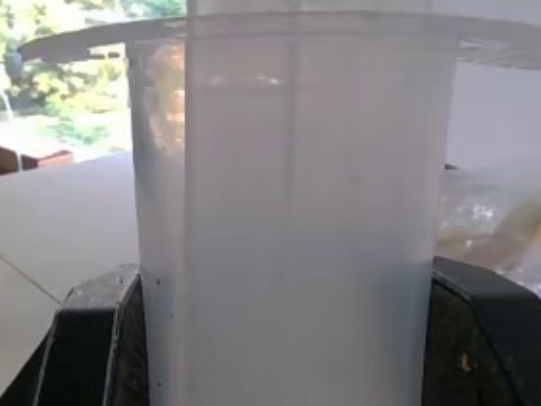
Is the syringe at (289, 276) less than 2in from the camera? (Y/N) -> N
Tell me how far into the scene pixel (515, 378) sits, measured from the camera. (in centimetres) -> 6.9cm
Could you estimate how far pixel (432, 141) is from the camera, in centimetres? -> 8.4cm
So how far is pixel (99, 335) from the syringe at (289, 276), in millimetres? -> 21mm
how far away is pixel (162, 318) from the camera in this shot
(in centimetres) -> 8.7cm
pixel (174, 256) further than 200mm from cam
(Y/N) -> N
